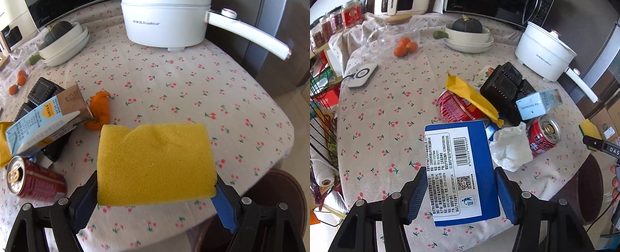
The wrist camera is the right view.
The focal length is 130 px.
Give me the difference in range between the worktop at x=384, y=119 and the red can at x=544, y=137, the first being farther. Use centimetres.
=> Approximately 5.3 centimetres.
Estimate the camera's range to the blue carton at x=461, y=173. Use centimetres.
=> Approximately 10.0 centimetres.
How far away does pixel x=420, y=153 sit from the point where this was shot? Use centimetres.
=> Approximately 19.1 centimetres.
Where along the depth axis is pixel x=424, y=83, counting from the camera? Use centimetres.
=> Approximately 27.2 centimetres.
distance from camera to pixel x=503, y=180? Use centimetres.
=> Approximately 8.9 centimetres.
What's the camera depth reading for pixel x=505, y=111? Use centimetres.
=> Approximately 23.5 centimetres.
